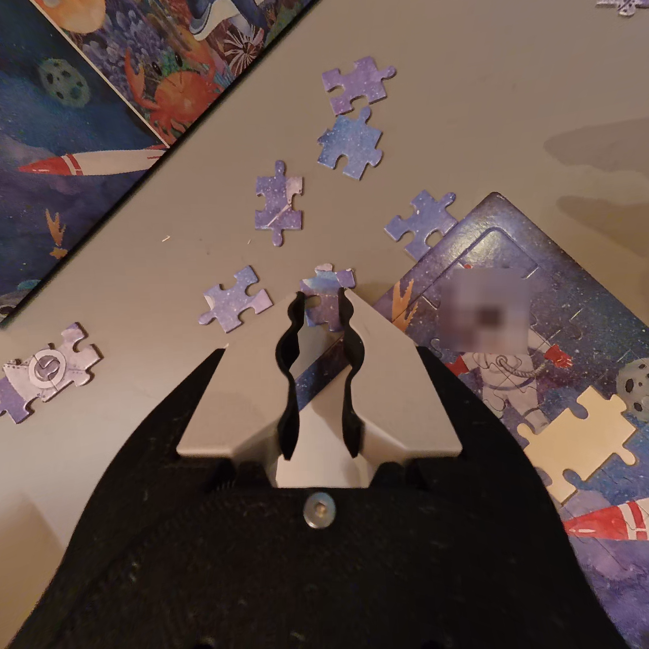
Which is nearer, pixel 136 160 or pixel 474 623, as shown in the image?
pixel 474 623

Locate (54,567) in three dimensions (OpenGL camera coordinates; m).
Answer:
(-0.151, -0.136, -0.152)

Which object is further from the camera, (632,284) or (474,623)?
(632,284)

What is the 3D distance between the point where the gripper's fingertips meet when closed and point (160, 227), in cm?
10.7

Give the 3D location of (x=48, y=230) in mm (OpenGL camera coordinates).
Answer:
(-149, 51, -147)

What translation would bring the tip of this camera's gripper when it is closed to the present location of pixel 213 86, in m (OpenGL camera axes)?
(-0.063, 0.121, -0.003)

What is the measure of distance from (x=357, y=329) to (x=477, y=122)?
0.482 ft

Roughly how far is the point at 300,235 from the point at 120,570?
0.147 m

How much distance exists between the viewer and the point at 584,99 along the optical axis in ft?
0.497

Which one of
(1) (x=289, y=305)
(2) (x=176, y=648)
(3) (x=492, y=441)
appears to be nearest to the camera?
(2) (x=176, y=648)

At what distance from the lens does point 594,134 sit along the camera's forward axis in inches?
5.92

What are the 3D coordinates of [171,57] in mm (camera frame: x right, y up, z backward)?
(-77, 135, -138)

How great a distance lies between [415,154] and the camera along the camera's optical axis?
0.156 meters

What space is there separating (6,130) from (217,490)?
177 millimetres

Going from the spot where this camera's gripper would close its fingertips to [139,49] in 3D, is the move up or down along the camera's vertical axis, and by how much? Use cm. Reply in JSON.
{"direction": "up", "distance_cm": 11.6}

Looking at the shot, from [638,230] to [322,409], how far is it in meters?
0.195

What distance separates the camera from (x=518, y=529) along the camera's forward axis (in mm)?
51

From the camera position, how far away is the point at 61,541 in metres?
0.153

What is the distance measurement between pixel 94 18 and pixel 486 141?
195mm

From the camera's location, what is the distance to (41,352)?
0.159 metres

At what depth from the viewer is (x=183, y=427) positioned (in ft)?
0.226

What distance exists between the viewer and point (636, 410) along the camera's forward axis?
0.140 m

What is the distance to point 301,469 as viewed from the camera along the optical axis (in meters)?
0.148

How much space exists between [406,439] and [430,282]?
0.106 metres

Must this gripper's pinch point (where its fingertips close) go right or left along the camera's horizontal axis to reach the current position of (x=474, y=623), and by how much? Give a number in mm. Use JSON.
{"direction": "right", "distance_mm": 21}

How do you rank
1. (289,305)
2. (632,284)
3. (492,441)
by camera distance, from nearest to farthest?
1. (492,441)
2. (289,305)
3. (632,284)
